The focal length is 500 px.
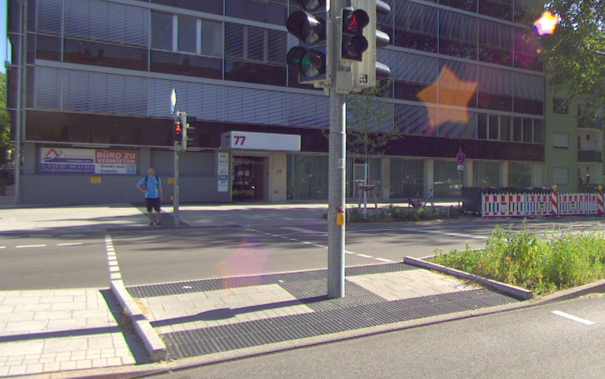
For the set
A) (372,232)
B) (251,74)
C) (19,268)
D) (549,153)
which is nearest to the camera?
(19,268)

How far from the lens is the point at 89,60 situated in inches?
967

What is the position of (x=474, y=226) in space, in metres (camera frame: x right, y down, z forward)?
(5.22, 1.10, 14.66)

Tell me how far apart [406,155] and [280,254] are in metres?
24.4

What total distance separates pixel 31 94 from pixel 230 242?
660 inches

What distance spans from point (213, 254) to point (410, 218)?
445 inches

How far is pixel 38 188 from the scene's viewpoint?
24.3 m

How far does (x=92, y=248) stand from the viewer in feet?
34.6

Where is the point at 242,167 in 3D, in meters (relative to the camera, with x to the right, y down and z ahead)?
(-3.82, -1.40, 33.67)

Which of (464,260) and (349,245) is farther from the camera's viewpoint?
(349,245)

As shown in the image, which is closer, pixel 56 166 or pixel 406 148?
pixel 56 166

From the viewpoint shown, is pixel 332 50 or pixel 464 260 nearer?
pixel 332 50

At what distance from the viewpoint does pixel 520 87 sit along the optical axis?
35870 mm

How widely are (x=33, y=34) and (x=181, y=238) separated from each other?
53.2ft

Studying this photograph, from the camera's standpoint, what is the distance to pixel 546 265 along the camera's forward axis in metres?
6.45

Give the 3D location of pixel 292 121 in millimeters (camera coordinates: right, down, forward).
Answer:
(-520, -3697, 28471)

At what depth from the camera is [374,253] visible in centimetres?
909

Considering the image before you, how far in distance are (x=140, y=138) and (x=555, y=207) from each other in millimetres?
19957

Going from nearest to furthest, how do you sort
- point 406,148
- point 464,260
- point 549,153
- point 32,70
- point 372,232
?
point 464,260 < point 372,232 < point 32,70 < point 406,148 < point 549,153

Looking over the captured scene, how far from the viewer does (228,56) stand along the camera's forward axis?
27158mm

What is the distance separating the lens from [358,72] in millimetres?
5740

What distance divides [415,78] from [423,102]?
5.33 feet

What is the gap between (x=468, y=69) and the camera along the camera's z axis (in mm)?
33649
